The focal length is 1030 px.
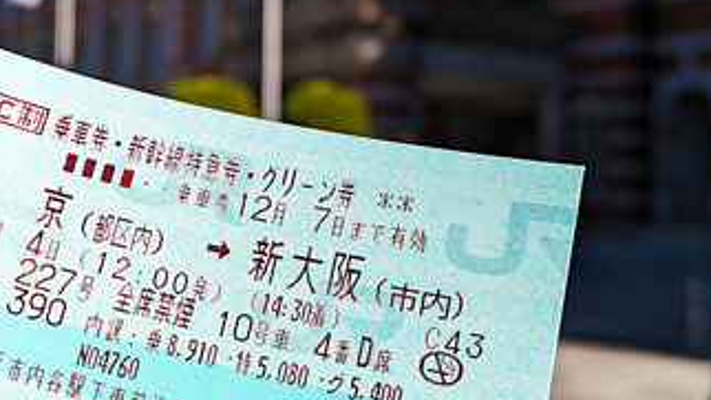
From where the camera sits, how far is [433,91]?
23.5 m

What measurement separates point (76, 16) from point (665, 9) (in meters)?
24.5

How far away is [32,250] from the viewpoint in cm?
150

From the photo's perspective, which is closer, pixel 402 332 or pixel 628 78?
pixel 402 332

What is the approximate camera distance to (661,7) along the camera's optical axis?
22159mm

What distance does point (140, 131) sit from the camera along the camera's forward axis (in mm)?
1503

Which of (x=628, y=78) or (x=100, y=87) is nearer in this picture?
(x=100, y=87)

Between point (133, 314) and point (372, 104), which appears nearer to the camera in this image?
point (133, 314)

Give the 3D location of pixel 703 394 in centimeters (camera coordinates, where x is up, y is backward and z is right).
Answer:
(-187, -1083, 332)

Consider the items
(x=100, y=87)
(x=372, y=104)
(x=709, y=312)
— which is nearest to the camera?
(x=100, y=87)

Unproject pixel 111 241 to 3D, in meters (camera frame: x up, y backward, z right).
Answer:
(-0.06, -1.51, -0.36)

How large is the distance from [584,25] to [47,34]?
84.1 feet

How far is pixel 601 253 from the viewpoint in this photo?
19.7m

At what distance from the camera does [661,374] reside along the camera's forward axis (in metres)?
12.0

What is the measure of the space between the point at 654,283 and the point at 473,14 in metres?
6.43

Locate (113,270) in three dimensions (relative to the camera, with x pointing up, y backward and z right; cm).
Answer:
(-11, -150, -36)

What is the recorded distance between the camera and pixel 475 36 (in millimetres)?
21189

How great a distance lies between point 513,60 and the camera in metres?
21.6

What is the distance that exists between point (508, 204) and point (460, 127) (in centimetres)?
2650

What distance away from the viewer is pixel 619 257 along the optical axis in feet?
63.9

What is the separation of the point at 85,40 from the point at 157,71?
19.2ft

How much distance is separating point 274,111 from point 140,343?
17.8m

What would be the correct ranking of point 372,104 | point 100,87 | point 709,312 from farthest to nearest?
point 372,104 → point 709,312 → point 100,87
